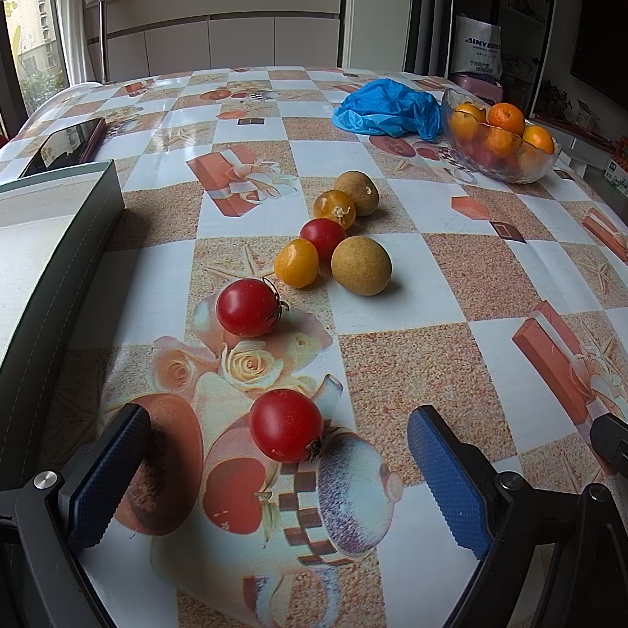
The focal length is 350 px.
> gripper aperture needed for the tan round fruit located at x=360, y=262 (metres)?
0.027 metres
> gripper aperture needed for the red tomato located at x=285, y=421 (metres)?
0.023 metres
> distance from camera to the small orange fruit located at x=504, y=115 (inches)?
9.4 inches
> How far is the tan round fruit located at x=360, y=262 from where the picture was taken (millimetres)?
143 millimetres
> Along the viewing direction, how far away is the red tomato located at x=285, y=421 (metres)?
0.100 metres
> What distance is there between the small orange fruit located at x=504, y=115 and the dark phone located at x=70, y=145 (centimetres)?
42.9 centimetres
